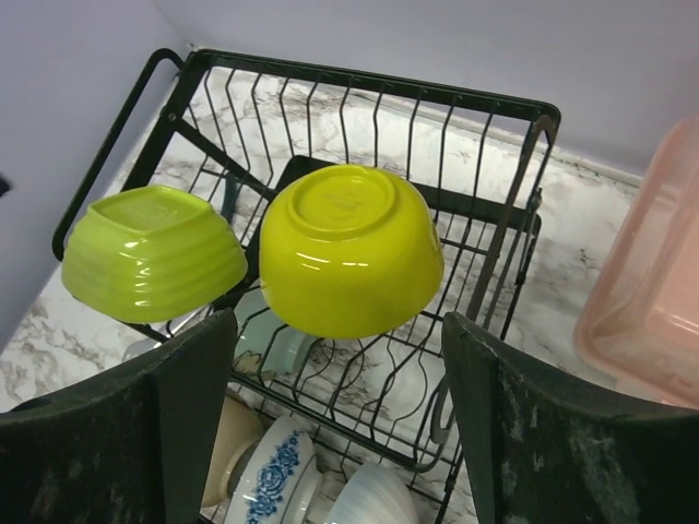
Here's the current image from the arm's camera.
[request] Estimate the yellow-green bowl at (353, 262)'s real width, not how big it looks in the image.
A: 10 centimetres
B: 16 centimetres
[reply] A
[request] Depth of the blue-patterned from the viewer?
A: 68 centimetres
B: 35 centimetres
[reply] B
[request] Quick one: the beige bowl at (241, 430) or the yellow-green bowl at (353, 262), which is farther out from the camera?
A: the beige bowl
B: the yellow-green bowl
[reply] A
